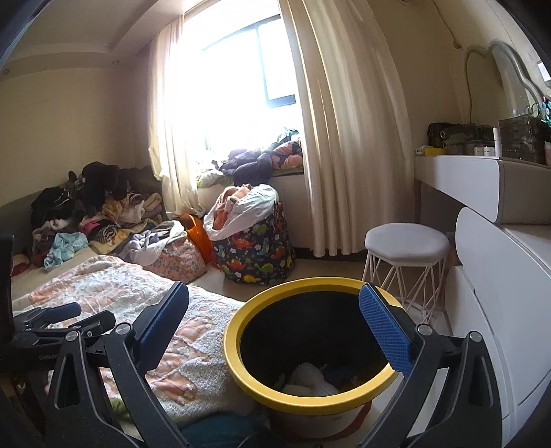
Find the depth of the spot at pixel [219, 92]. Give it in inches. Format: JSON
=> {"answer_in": 88.5}
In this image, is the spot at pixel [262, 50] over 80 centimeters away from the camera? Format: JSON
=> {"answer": true}
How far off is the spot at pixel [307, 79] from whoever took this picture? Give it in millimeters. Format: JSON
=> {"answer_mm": 1049}
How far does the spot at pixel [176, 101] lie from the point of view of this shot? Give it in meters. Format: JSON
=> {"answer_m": 1.557}
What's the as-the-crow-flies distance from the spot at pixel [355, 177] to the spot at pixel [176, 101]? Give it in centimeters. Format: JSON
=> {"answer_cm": 167.9}
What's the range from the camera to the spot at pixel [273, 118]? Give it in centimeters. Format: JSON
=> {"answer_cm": 210.0}
